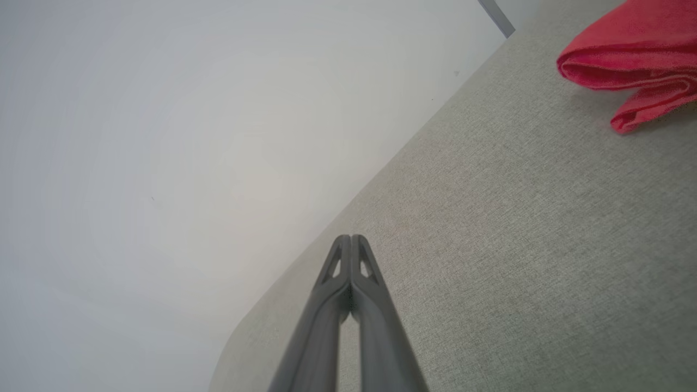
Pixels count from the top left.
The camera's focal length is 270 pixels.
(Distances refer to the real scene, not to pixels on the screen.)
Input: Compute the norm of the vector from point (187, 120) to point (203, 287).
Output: roughly 44.0 cm
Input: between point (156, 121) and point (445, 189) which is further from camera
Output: point (156, 121)
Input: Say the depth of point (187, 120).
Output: roughly 53.8 cm
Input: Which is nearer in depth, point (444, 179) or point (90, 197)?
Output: point (444, 179)
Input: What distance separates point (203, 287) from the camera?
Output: roughly 71.6 cm
